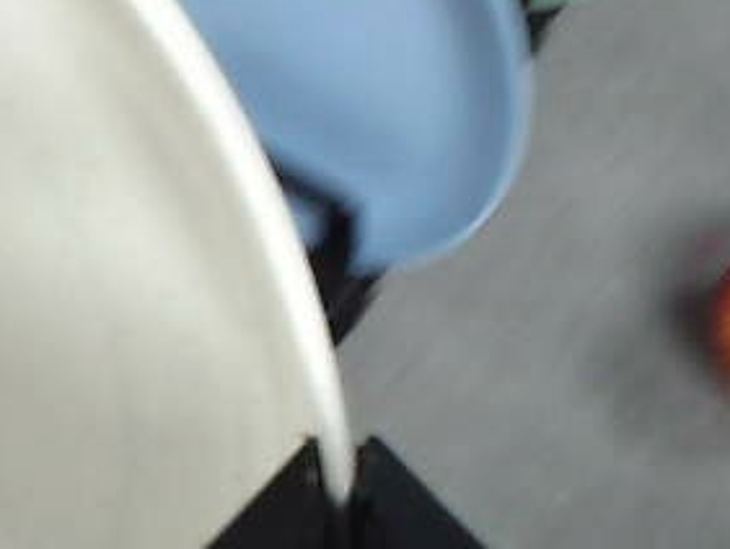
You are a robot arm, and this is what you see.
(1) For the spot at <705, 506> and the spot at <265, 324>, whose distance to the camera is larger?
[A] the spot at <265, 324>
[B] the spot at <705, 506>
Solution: B
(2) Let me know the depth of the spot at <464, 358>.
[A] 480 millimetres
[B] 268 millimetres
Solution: A
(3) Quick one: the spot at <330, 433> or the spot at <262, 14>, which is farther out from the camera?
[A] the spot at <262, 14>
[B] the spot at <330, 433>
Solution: A
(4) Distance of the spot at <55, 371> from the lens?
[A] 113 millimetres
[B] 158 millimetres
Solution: B
